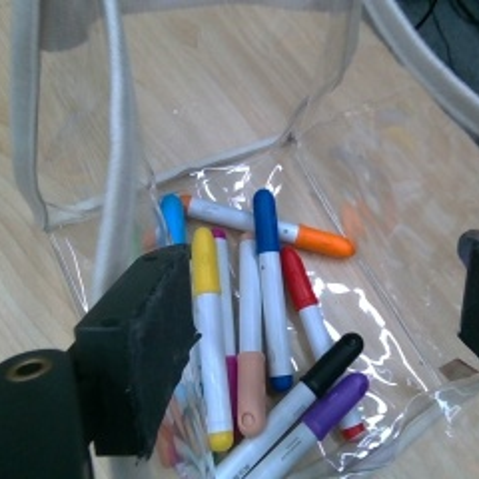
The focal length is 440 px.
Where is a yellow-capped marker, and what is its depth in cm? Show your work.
Pixel: (204, 254)
Edges: (200, 228), (220, 452)
Size in pixels = √((220 − 200)² + (452 − 228)²) = 225 px
Physical size ≈ 13.7 cm
Depth = focal length × physical size ÷ size in pixels = 440 × 13.7 ÷ 225 = 26.8 cm
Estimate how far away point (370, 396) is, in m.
0.29
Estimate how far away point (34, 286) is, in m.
0.27
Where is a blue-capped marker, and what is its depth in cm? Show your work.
Pixel: (280, 372)
Edges: (263, 190), (282, 390)
Size in pixels = √((282 − 263)² + (390 − 190)²) = 201 px
Physical size ≈ 13.3 cm
Depth = focal length × physical size ÷ size in pixels = 440 × 13.3 ÷ 201 = 29.1 cm
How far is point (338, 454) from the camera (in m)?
0.27
